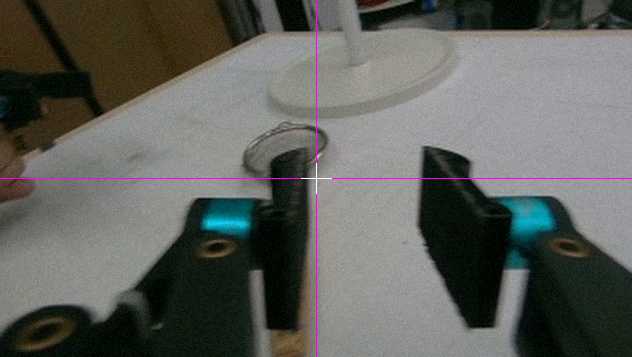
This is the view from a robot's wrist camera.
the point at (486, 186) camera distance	10in
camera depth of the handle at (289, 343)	7in
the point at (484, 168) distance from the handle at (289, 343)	6in
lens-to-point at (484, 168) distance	10in
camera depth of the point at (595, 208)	8in
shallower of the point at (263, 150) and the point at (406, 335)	the point at (406, 335)
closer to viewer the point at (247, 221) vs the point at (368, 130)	the point at (247, 221)
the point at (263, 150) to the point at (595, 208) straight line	10in
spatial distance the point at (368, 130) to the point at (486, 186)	5in
